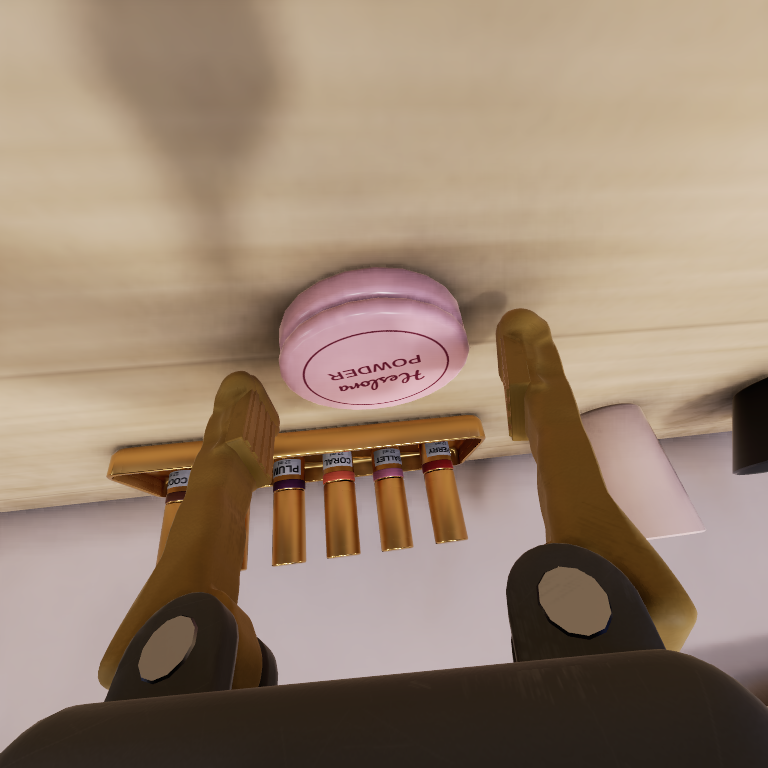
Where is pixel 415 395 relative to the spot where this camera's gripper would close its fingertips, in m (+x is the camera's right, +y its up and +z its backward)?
(0.016, -0.009, -0.020)

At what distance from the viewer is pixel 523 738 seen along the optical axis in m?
0.032

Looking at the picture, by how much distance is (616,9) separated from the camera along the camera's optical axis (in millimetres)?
65

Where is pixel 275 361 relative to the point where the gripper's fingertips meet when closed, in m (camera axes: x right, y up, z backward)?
(-0.046, 0.006, -0.018)

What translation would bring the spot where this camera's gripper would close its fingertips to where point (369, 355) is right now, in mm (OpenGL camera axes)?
(-3, 6, 14)

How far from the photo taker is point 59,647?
0.275 m

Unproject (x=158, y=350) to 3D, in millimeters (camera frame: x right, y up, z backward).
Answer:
(-88, 13, -137)

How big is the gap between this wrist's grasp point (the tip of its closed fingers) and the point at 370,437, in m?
0.098

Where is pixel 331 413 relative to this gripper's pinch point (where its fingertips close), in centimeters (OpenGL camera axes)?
(-3.0, -2.2, -7.6)

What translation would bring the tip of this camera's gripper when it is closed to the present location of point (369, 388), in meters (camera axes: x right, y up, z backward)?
(-0.004, -0.006, -0.008)

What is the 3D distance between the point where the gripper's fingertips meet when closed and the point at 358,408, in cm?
3.1

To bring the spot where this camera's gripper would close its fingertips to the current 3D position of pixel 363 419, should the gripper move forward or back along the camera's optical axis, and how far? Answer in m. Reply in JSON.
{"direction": "forward", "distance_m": 0.090}

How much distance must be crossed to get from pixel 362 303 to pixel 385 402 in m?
0.064

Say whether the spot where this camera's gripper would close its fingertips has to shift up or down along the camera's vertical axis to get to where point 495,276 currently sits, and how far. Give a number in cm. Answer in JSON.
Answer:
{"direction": "up", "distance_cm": 3.4}

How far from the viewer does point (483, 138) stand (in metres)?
0.082

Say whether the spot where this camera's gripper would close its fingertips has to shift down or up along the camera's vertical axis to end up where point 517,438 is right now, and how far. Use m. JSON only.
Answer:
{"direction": "down", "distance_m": 0.020}

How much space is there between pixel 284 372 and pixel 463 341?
2.54 inches

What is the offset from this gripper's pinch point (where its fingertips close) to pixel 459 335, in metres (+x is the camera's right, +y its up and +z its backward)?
(0.028, 0.013, 0.017)

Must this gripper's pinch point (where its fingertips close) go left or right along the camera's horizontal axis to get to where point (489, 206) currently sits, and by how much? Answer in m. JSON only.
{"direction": "right", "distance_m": 0.032}

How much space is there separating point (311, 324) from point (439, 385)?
0.215 ft
